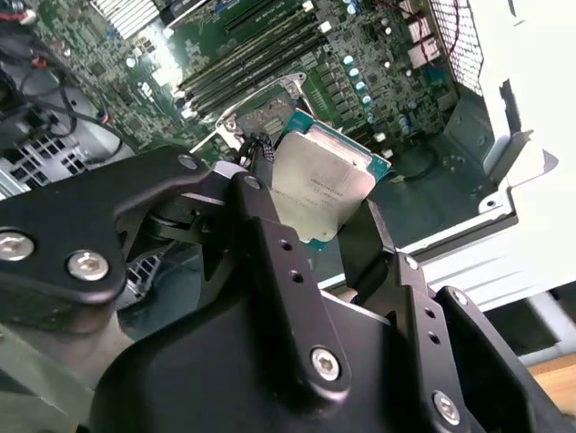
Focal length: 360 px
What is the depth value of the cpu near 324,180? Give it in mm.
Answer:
about 150 mm
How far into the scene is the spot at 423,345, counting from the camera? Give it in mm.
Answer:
about 83 mm
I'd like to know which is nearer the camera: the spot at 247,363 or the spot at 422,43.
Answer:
the spot at 247,363
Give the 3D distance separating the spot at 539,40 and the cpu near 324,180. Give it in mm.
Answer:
about 321 mm
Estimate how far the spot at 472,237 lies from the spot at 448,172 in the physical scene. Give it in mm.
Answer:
about 81 mm
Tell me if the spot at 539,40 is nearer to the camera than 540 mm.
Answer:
yep
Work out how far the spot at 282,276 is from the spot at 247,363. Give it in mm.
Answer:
about 20 mm
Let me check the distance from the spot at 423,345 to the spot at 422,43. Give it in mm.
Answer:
about 285 mm
